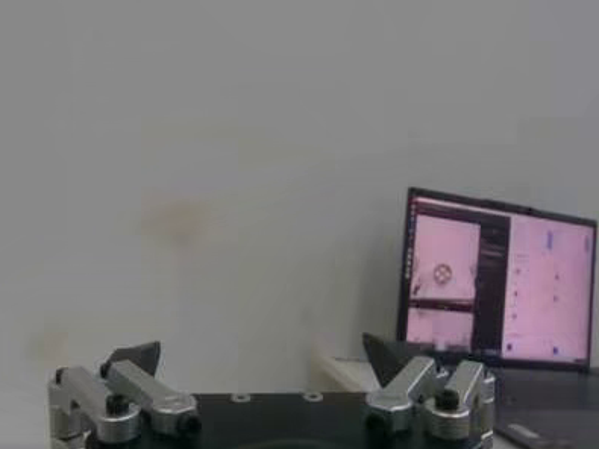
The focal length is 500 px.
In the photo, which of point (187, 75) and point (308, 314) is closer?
point (187, 75)

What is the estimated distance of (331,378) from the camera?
759 mm

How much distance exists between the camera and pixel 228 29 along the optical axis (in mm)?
724

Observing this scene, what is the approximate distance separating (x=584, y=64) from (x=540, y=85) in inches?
4.13

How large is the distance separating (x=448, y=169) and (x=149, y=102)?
0.49 metres

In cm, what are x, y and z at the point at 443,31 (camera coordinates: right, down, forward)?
(23.3, -31.7, 85.5)

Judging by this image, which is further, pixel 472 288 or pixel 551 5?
pixel 551 5

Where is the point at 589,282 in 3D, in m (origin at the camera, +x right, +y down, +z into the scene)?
(0.463, 0.095, 0.858)

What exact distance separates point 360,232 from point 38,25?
21.56 inches

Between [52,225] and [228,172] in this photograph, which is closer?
[52,225]

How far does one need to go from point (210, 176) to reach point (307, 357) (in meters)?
0.31

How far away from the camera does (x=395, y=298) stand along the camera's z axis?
824 millimetres

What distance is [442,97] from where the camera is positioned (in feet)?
2.81

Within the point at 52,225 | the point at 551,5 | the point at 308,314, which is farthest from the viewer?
the point at 551,5

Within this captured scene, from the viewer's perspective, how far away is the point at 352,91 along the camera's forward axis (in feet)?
2.61

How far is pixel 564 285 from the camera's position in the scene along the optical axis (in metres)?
0.84

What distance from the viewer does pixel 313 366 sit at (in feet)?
2.53

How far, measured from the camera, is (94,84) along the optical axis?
2.151 ft

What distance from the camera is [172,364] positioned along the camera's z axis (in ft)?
2.28

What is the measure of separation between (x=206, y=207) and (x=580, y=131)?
2.275 feet

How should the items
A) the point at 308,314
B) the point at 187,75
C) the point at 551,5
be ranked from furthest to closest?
the point at 551,5, the point at 308,314, the point at 187,75

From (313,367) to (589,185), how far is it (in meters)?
0.61

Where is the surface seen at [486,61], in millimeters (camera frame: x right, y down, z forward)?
(311, -275, 885)
